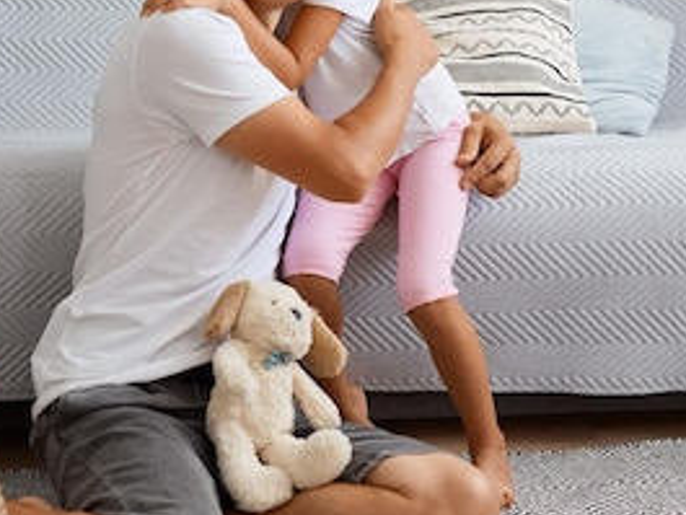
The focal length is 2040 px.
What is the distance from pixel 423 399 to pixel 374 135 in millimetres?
588

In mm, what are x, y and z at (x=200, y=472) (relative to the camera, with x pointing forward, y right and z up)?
(2236, -156, -235)

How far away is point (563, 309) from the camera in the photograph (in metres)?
2.80

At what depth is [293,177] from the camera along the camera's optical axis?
229 centimetres

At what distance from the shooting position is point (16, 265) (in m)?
2.64

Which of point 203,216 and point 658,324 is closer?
point 203,216

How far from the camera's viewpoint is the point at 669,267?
282cm

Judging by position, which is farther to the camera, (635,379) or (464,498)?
(635,379)

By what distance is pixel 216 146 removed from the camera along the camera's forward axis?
2.29 meters

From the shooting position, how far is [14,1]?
3.17 meters

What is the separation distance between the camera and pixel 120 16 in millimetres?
3198

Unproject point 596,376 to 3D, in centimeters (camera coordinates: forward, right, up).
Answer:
(284, 35, -16)

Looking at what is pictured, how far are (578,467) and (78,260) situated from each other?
78cm

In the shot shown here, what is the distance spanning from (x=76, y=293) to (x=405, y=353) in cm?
57

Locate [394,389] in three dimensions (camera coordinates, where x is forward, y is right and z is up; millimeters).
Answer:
(2774, 69, -178)

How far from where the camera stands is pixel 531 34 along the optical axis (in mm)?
3129

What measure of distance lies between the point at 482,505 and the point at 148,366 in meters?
0.41

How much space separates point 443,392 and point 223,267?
59 cm

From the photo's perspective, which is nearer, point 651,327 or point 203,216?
point 203,216

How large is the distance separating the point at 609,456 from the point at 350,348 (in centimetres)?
39

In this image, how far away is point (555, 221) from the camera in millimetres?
2760
